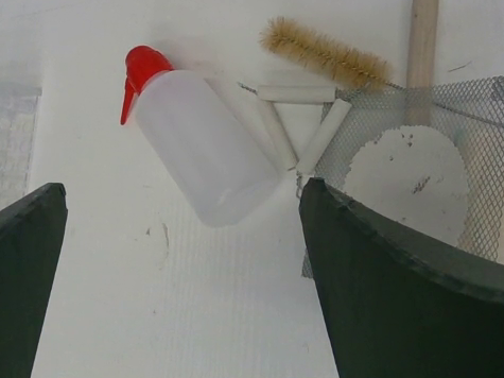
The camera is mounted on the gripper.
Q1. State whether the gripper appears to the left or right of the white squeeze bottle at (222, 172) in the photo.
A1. left

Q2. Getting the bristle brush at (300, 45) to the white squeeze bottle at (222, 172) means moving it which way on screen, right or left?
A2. left

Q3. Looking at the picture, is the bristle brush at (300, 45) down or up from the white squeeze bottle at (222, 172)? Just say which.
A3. up

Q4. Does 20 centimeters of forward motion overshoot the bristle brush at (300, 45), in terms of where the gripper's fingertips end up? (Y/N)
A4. Y

